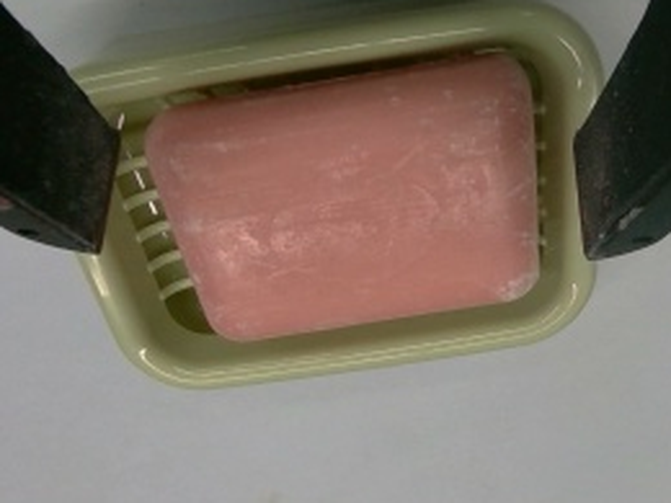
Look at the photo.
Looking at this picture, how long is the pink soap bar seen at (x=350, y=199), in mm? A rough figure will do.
around 76 mm
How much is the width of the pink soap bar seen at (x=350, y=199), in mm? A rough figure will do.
around 52 mm
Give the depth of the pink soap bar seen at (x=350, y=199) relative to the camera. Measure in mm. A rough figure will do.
around 112 mm
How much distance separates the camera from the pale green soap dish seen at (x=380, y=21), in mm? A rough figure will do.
around 110 mm
